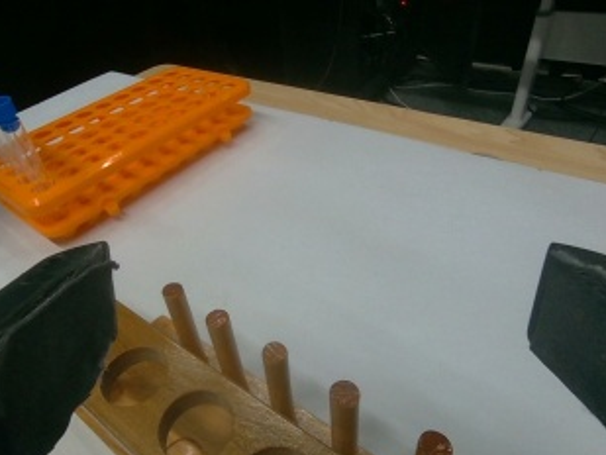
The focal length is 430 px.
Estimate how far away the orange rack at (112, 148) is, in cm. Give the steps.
Actual size ≈ 23.7 cm
Edge pixels: (5, 205), (247, 92)
Size in the image = √((247 − 5)² + (205 − 92)²) = 267 px
Distance = focal length × actual size ÷ size in the image = 430 × 23.7 ÷ 267 = 38.2 cm
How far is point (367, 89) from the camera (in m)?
1.78
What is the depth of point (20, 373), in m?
0.06
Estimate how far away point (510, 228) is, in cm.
29.7
